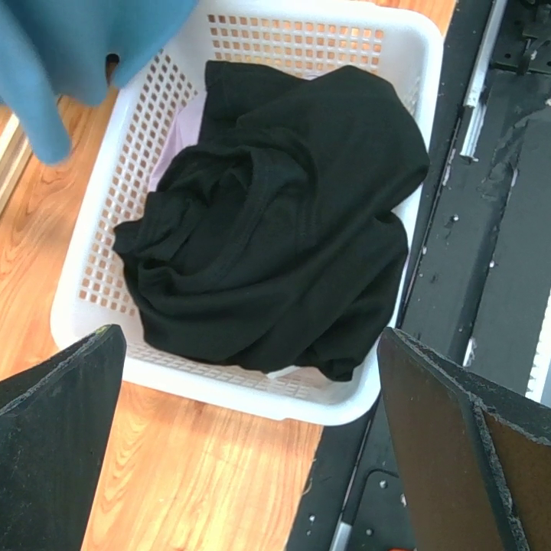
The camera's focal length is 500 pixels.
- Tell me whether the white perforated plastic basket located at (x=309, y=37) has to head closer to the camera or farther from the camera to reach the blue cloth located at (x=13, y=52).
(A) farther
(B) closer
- B
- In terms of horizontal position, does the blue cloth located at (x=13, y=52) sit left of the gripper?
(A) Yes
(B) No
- A
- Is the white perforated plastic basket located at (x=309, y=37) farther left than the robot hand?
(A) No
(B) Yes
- A
